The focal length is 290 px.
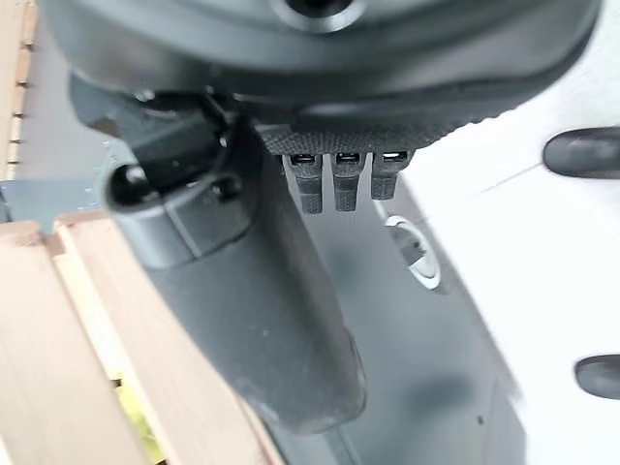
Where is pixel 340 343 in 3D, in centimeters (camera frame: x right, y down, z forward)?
(1.0, 3.1, 8.9)

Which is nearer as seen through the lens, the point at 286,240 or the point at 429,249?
the point at 286,240

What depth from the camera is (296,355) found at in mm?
78

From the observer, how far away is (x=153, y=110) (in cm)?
5.1

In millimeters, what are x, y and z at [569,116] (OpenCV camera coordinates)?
(368, -178, 406)

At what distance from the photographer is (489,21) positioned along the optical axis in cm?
4.1

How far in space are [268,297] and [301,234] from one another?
0.018 meters

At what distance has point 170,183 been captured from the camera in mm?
57

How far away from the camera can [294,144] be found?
0.252 ft

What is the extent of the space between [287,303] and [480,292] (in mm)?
546

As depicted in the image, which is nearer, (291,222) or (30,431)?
(291,222)

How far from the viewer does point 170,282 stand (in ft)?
0.200

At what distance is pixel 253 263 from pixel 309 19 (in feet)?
0.142

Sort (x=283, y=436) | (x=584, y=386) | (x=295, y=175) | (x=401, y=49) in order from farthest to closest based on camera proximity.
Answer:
(x=584, y=386) > (x=283, y=436) > (x=295, y=175) > (x=401, y=49)

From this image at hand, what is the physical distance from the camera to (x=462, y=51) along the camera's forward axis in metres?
0.043

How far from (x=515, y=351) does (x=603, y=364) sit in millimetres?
114

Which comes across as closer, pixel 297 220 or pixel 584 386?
pixel 297 220

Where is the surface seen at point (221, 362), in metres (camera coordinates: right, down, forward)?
(-0.023, 0.031, 0.076)

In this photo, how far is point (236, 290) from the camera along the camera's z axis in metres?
0.063

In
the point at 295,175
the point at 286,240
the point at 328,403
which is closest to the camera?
the point at 286,240

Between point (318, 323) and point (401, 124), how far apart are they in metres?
0.053

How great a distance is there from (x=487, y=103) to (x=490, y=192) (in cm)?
51.1

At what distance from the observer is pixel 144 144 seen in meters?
0.053
